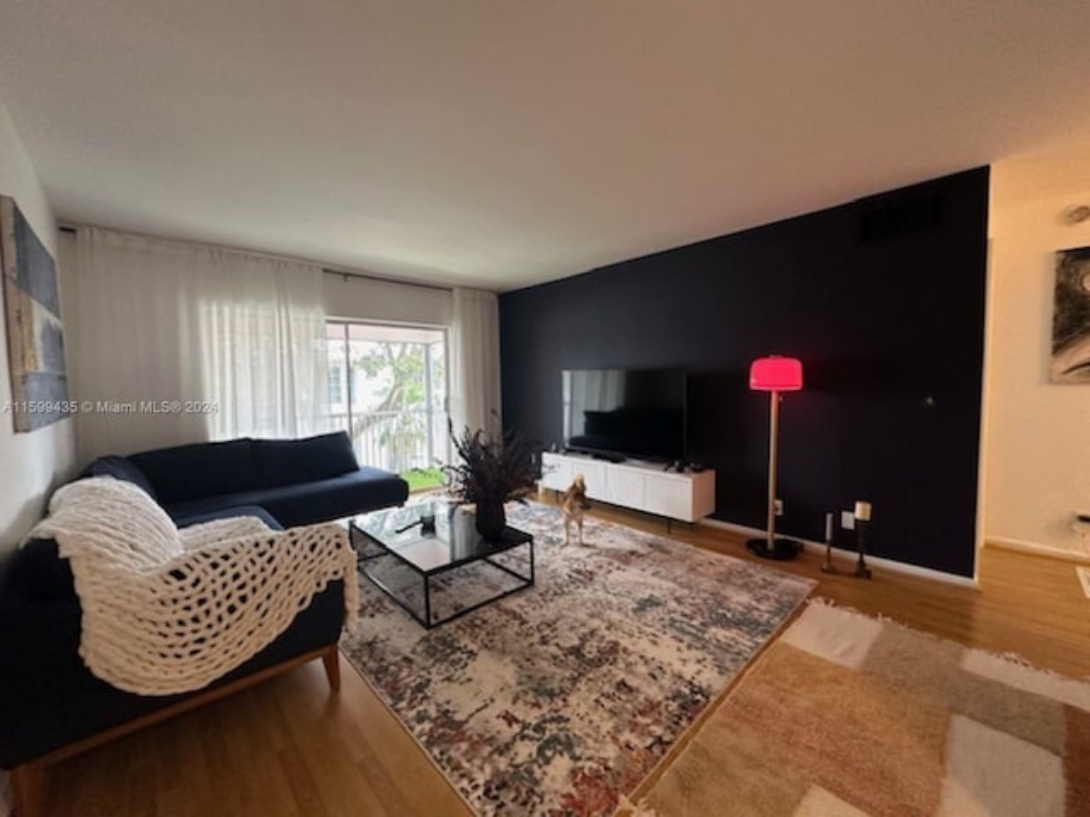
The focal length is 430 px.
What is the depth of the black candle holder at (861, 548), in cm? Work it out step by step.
Edge pixels: (862, 519), (862, 579)
Actual size ≈ 38.0 cm
Size in the image = 579 − 519 = 60 px
Depth = focal length × actual size / size in the image = 430 × 38.0 / 60 = 272.3 cm
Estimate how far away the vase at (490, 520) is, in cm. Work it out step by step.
Edge pixels: (490, 500), (490, 541)
Actual size ≈ 25.0 cm
Size in the image = 541 − 500 = 41 px
Depth = focal length × actual size / size in the image = 430 × 25.0 / 41 = 262.2 cm
